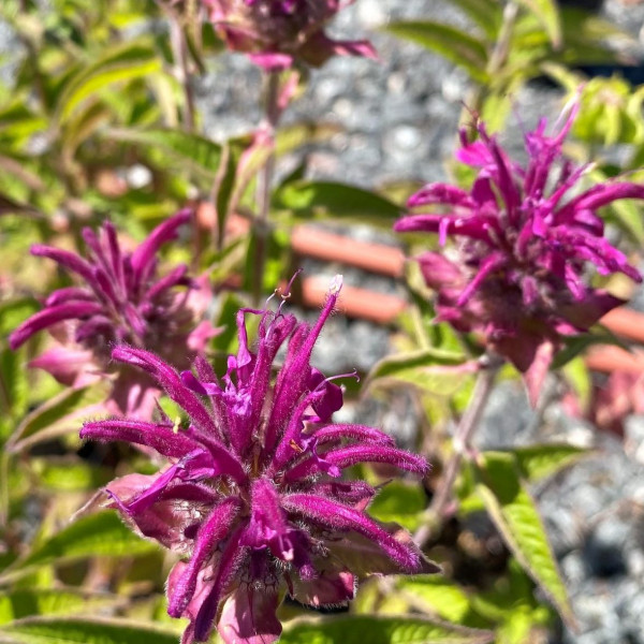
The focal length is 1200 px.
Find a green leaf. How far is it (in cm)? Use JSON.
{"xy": [522, 525], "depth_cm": 29.2}
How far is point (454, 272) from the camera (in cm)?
28.9
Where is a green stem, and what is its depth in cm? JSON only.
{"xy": [265, 186], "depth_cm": 33.8}
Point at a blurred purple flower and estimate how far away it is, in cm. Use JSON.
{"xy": [118, 311], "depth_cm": 27.8}
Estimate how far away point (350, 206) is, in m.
0.324
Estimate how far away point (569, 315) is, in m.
0.280
